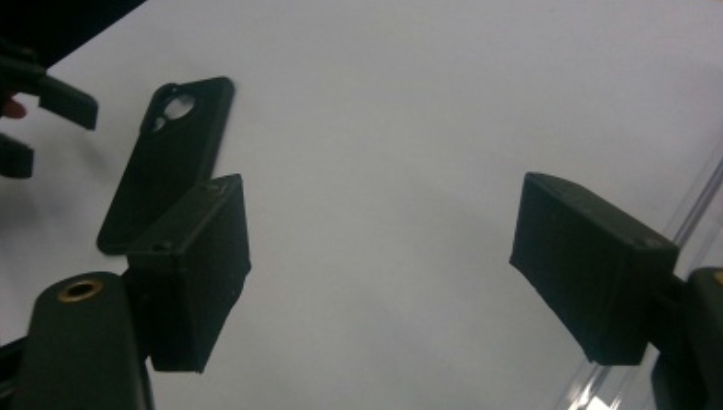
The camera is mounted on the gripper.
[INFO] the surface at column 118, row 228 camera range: 28.0 centimeters
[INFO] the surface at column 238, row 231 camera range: 9.3 centimeters
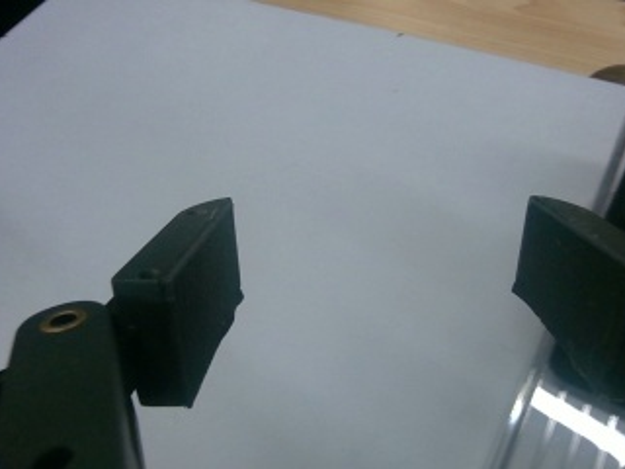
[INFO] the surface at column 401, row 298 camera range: 21.3 centimeters
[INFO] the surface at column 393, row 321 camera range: 20.8 centimeters
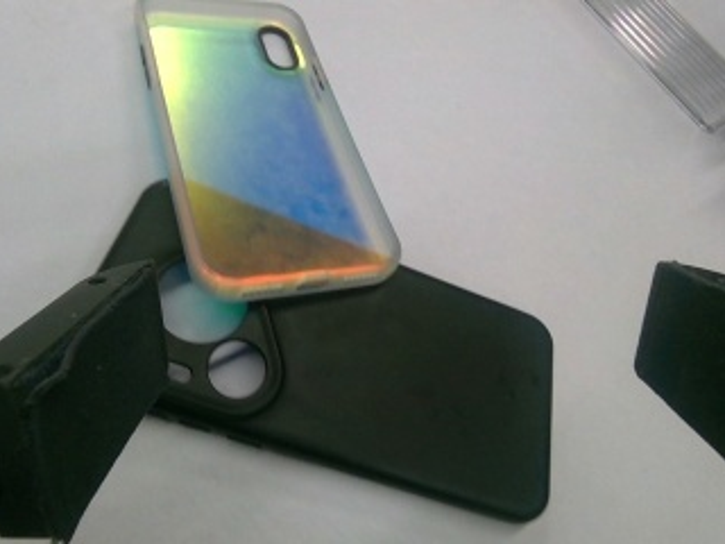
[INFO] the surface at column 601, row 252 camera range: 24.4 centimeters
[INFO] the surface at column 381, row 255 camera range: 18.6 centimeters
